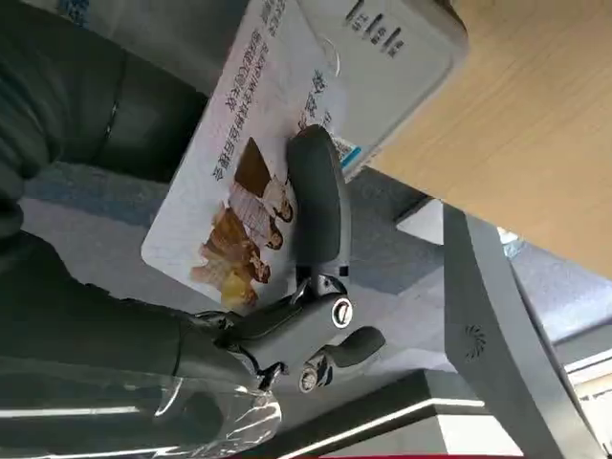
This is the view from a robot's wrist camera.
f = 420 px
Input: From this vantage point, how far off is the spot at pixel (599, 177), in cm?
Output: About 24.9 cm.
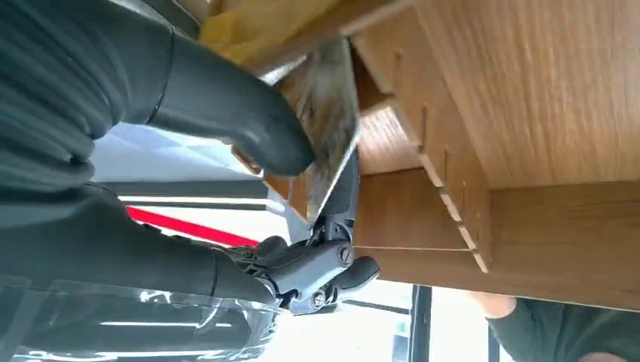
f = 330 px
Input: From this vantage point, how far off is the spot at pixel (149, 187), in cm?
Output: About 391.0 cm.
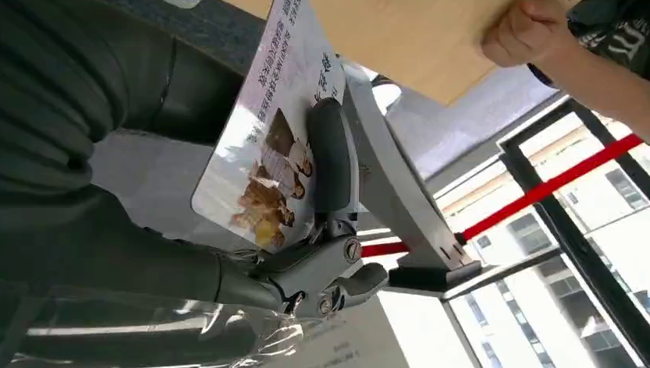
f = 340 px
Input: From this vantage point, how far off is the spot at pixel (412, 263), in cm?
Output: About 115.6 cm.
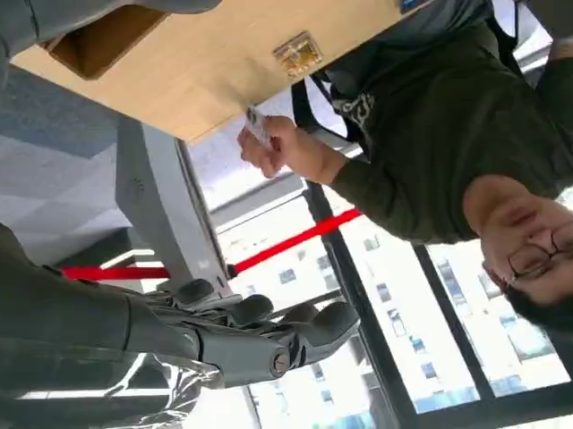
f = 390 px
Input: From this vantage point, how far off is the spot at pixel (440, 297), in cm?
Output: About 306.6 cm.
